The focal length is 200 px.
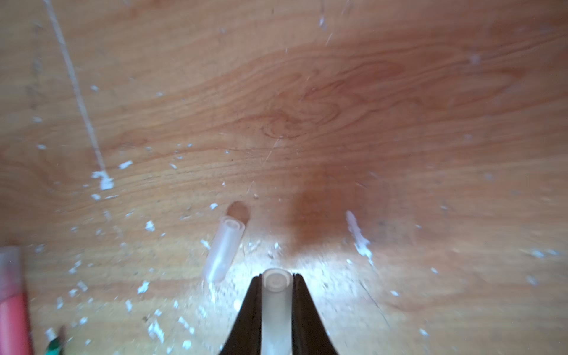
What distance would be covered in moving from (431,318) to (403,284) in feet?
0.081

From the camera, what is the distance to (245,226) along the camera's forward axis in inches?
5.04

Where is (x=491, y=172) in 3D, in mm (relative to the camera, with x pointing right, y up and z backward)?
(113, -1, -105)

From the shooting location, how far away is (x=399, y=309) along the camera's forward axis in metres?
0.119

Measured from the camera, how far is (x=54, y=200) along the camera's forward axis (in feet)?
0.493

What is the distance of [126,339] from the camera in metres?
0.153

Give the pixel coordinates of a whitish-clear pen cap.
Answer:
[277,307]

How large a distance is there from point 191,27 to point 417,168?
0.153 m

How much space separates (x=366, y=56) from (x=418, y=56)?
2.6cm

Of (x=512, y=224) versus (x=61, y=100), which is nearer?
(x=512, y=224)

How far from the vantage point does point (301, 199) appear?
12.1 cm

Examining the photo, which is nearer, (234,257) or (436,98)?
(436,98)

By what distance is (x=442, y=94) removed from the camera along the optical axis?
0.105m

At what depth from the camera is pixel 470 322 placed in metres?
0.113

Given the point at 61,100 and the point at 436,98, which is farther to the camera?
the point at 61,100

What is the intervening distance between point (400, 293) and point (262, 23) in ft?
0.553

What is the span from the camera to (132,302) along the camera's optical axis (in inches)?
5.85

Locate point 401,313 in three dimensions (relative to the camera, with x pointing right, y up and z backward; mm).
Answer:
(74, -79, -119)
